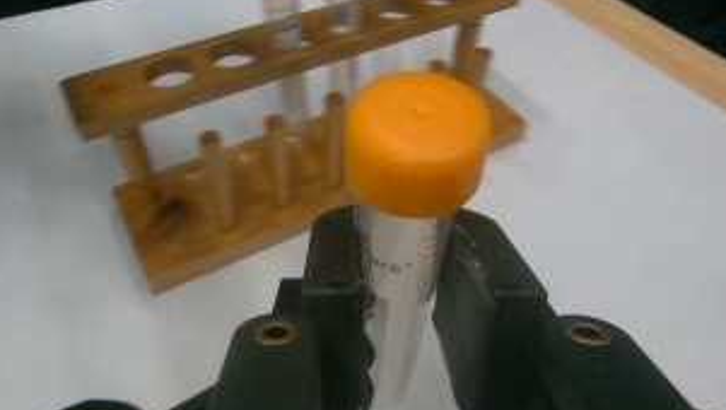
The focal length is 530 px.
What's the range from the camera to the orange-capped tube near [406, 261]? 7.8 centimeters
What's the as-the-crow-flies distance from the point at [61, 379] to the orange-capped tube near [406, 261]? 21.1 centimeters
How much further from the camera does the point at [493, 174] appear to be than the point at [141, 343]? 8.5 centimeters
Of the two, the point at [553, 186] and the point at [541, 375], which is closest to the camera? The point at [541, 375]
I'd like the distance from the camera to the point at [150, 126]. 33.6 centimeters
